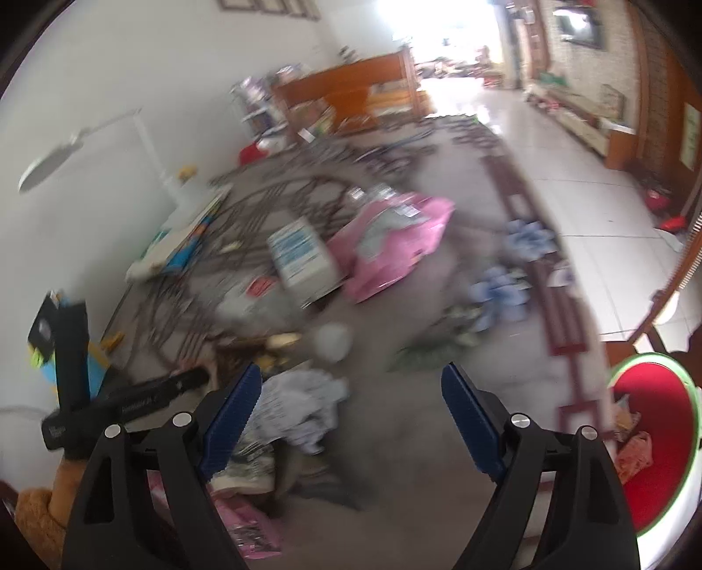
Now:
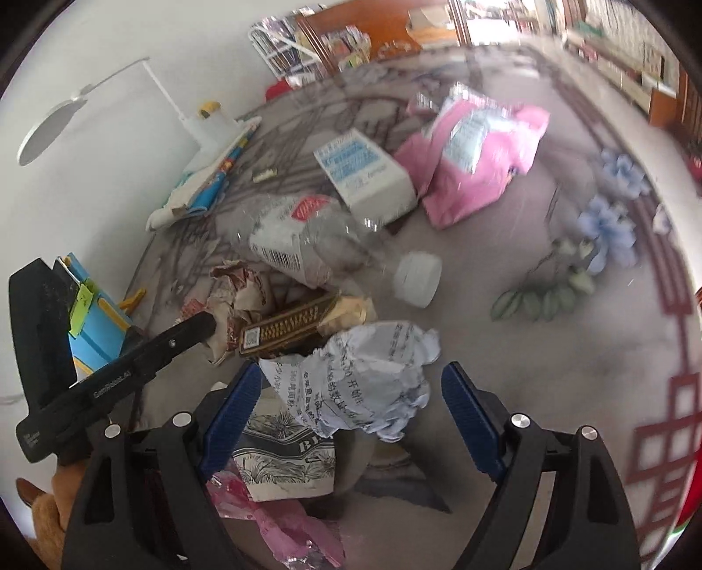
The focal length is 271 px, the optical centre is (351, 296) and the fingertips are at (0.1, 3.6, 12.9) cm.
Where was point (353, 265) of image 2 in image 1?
[289, 331]
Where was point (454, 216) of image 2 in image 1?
[368, 293]
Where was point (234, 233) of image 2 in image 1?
[203, 298]
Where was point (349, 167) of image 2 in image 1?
[291, 254]
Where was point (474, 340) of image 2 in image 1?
[373, 385]
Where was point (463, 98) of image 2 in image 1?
[379, 199]
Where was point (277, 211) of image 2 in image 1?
[236, 288]
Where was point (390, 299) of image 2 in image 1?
[316, 355]
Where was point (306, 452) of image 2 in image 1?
[253, 459]
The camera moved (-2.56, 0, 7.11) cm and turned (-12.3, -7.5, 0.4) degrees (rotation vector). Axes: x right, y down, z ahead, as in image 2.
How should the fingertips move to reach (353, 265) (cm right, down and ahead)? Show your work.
In image 1: (289, 331)
Lens distortion: too large to triangulate
Depth by eye ≈ 17.6 cm
Right of the camera = (x − centre x) × depth / focal length = (353 − 351) × 17.6 / 271 = 0.1 cm
Down from the camera = (y − centre y) × depth / focal length = (265 − 296) × 17.6 / 271 = -2.0 cm
Offset = (right, down, depth) − fingertips = (0.1, -2.0, 17.6) − (0.1, 3.6, 12.9) = (0.0, -5.6, 4.7) cm
Between the fingers? no
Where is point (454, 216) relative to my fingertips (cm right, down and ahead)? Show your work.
In image 1: (368, 293)
Lens distortion: too large to triangulate
Depth by eye ≈ 17.9 cm
Right of the camera ≈ 7.4 cm
Down from the camera ≈ -5.7 cm
Offset = (right, down, depth) − fingertips = (7.4, -5.7, 17.9) − (0.1, 3.6, 12.9) = (7.3, -9.3, 5.0) cm
Between the fingers? no
